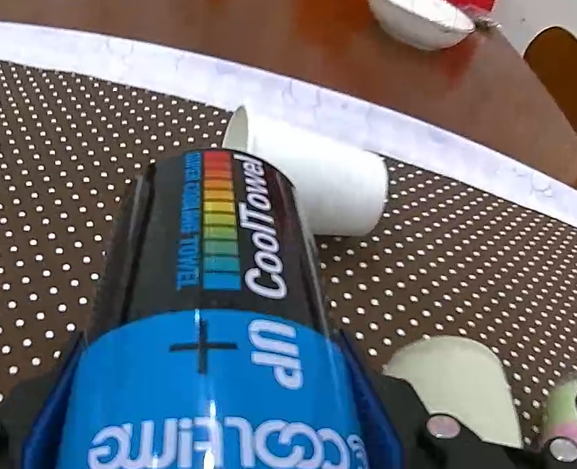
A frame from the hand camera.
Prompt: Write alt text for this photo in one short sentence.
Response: A blue and black CoolTowel container in front of cups on a brown polka-dot cloth.

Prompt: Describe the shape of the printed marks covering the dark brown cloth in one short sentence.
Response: The marks are small, roundish dots.

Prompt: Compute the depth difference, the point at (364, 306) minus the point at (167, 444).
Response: Around 18.5 cm deeper.

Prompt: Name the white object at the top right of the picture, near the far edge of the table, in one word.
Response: Bowl.

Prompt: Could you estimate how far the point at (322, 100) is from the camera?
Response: 37.8 cm, roughly.

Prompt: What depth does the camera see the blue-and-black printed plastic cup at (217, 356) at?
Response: That's 7.2 cm.

